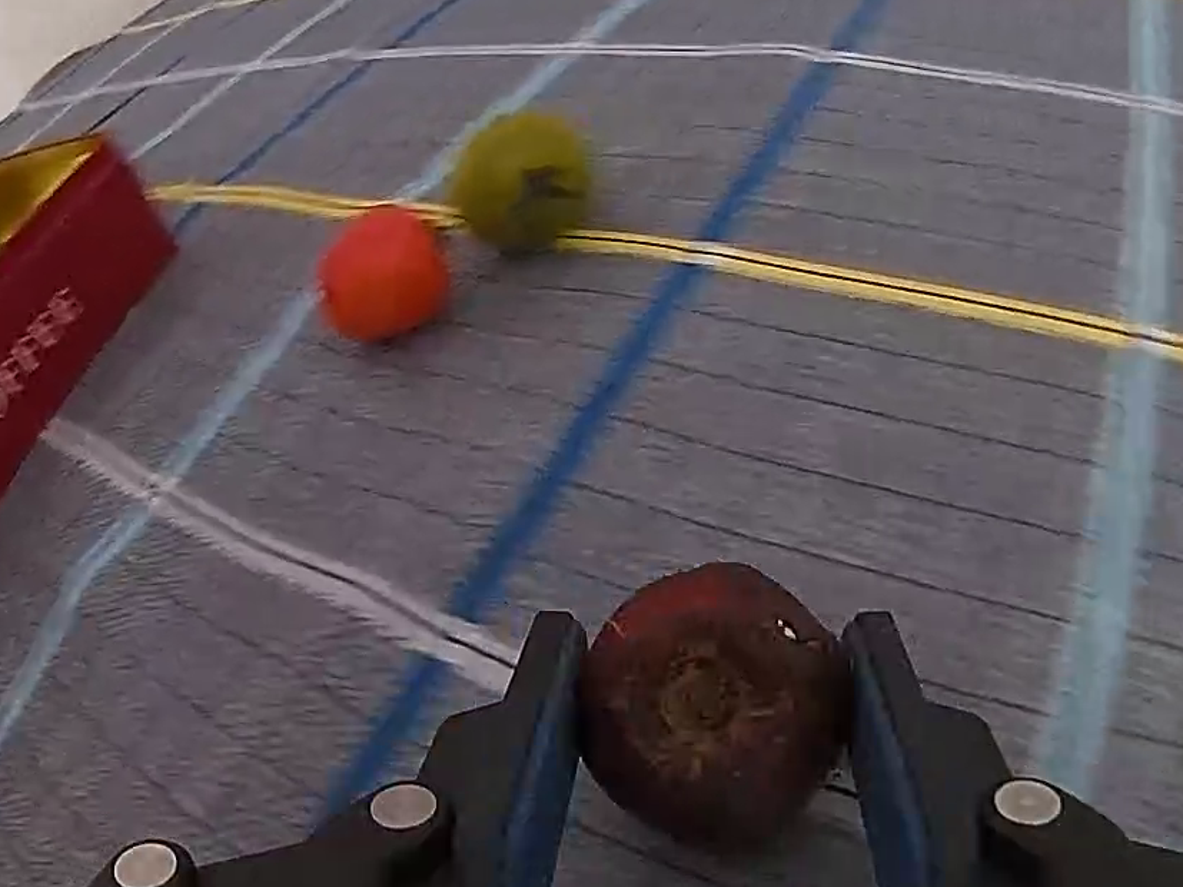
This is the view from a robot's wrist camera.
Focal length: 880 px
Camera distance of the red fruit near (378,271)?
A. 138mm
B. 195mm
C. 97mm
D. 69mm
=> B. 195mm
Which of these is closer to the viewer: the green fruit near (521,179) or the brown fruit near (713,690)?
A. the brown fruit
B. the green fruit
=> A. the brown fruit
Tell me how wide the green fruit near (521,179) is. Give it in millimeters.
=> 36mm
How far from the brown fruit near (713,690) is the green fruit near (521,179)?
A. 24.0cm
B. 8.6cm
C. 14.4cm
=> C. 14.4cm
